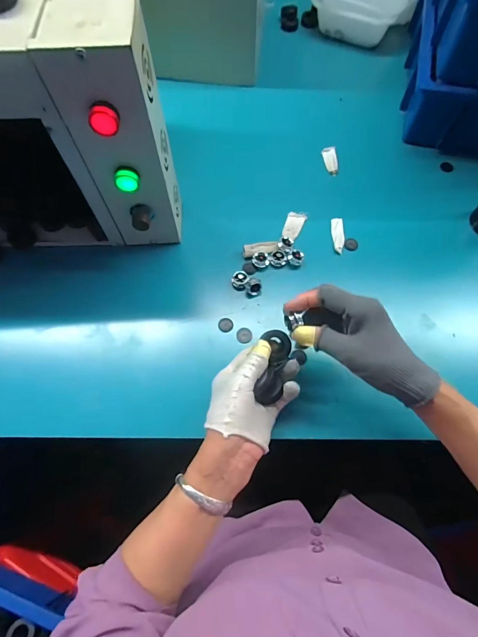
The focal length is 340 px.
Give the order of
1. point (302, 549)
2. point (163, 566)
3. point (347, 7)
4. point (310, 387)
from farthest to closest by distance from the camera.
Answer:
1. point (347, 7)
2. point (310, 387)
3. point (302, 549)
4. point (163, 566)

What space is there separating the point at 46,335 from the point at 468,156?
2.423ft

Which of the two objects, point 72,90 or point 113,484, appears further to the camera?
point 113,484

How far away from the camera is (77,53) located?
28.1 cm

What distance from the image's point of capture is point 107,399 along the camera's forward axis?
452mm

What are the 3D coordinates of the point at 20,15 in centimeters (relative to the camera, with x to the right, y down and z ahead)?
(-19.4, -27.0, 29.9)

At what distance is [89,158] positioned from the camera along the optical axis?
38.0cm

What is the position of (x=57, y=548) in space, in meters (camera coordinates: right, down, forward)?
(-0.438, 0.556, 0.812)

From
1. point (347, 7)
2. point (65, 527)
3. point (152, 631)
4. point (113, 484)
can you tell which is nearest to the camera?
point (152, 631)

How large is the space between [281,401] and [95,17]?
0.417 m

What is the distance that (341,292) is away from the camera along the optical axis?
1.138 feet

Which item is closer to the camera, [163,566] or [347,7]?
[163,566]

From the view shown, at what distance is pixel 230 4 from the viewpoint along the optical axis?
60.6 cm

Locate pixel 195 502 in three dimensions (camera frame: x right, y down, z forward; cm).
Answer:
(-4.4, 18.6, 33.8)

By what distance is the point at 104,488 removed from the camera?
0.928 m

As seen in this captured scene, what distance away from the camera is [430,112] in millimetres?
548

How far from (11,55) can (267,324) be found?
38.2 cm

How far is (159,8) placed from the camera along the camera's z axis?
0.609 m

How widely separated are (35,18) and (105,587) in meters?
0.531

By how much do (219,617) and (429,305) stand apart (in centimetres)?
100.4

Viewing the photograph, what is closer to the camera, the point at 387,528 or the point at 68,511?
the point at 387,528

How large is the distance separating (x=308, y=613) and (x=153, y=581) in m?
0.155

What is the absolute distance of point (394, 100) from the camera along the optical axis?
24.77 inches
